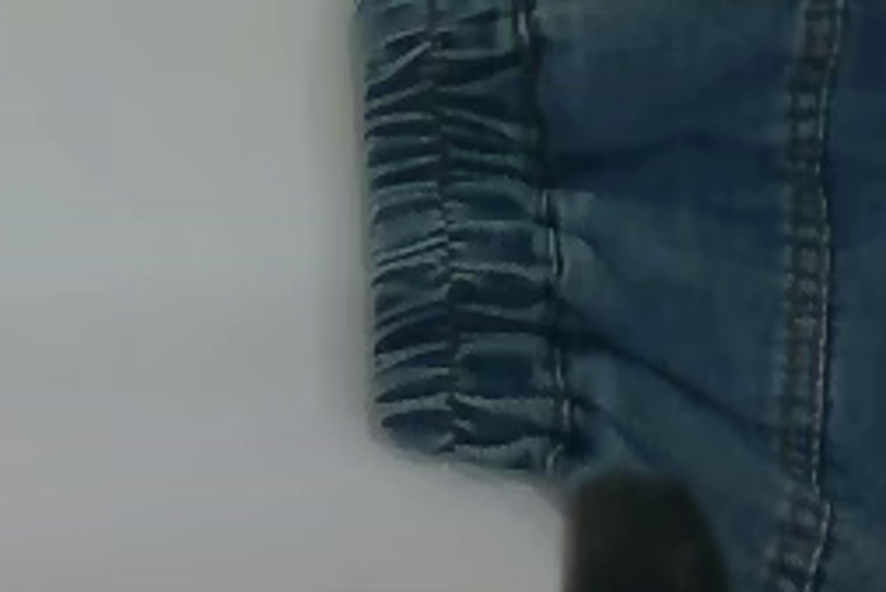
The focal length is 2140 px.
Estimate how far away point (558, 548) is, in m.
0.472
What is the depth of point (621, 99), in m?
0.519
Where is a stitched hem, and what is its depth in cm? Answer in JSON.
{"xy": [464, 239], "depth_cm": 50.1}
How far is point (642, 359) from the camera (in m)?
0.487
